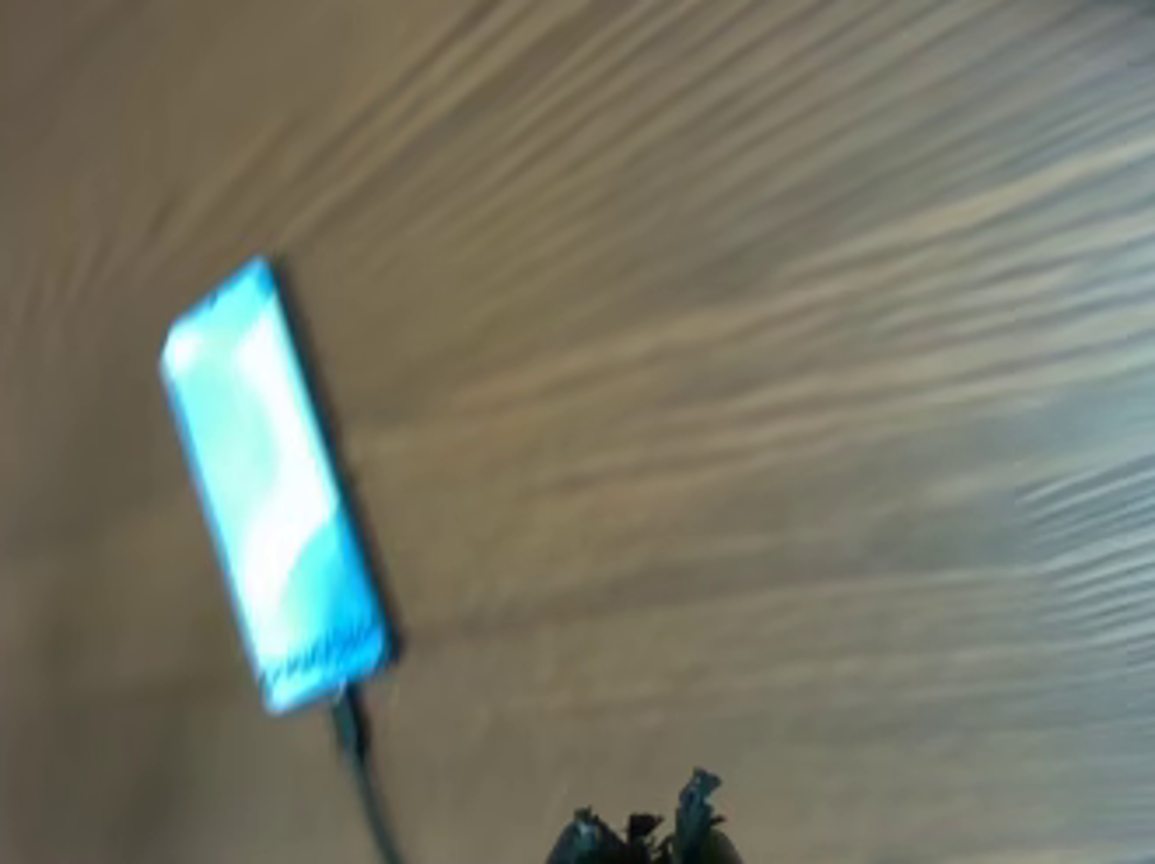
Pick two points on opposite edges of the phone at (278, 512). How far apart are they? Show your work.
Actual size: about 15.9 cm
Endpoints: (207, 297), (336, 689)
Size in pixels = sqrt((336 - 207)^2 + (689 - 297)^2) = 413 px
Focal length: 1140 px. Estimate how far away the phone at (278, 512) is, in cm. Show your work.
Distance from the camera = focal length * actual size / size in pixels = 1140 * 15.9 / 413 = 43.9 cm
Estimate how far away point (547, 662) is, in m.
0.369
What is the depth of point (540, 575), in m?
0.368
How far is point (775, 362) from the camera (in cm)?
31.6
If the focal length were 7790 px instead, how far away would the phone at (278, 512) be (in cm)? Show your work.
Distance from the camera = focal length * actual size / size in pixels = 7790 * 15.9 / 413 = 299.9 cm
